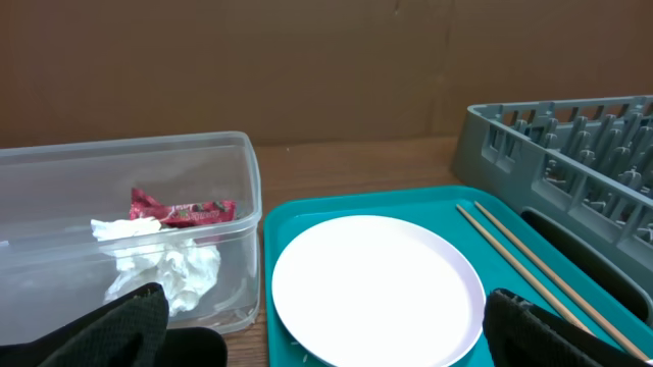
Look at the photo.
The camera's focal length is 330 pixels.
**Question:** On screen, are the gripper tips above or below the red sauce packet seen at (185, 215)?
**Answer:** Below.

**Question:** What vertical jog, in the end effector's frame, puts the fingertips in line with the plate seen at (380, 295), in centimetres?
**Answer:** Down by 15.1 centimetres.

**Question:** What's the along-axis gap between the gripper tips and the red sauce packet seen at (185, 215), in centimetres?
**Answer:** About 22.1 centimetres.

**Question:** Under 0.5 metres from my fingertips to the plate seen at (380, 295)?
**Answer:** Yes.

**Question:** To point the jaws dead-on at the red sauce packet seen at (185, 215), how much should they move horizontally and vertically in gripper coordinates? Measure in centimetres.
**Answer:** Left by 14.6 centimetres; down by 10.7 centimetres.

